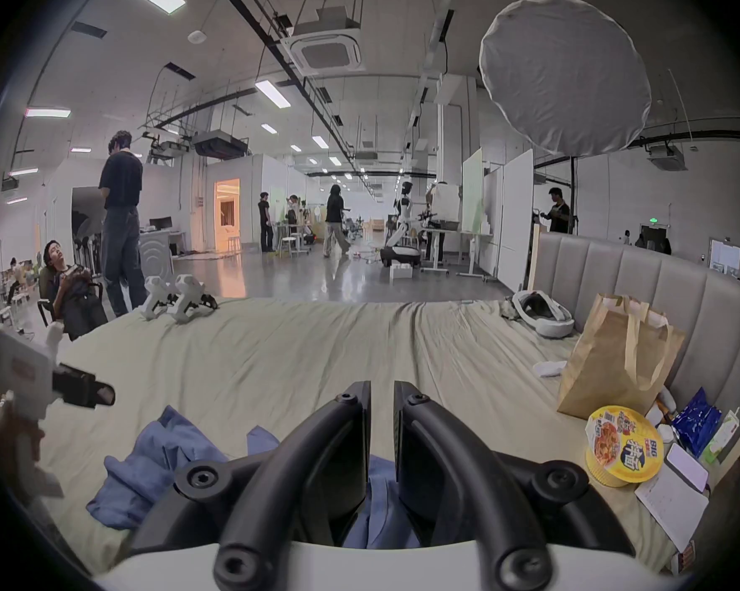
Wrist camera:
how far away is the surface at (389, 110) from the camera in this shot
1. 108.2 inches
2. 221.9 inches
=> 2.
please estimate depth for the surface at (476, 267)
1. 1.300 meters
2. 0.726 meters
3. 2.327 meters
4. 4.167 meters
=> 4.
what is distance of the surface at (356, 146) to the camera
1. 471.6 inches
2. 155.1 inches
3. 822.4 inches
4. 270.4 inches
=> 4.
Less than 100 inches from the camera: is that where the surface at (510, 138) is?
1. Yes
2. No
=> 2.
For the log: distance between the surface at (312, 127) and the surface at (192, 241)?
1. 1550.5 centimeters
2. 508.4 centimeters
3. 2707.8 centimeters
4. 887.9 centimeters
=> 2.
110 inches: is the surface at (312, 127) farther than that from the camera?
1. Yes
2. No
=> 1.
